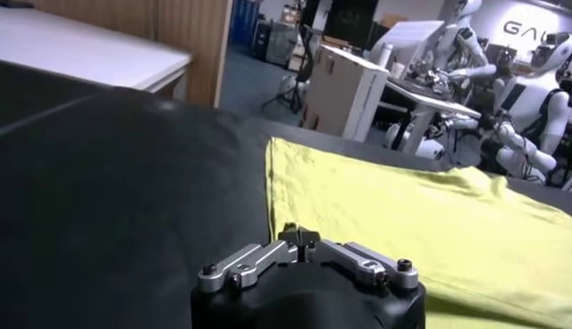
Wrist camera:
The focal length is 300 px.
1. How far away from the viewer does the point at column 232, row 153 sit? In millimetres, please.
Close to 423mm.
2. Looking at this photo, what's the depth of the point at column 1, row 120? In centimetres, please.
I'd estimate 35.0cm.
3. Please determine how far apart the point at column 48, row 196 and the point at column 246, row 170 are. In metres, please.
Somewhere around 0.208m.
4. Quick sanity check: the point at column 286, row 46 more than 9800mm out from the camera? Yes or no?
no
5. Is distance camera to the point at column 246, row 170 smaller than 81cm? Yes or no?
yes
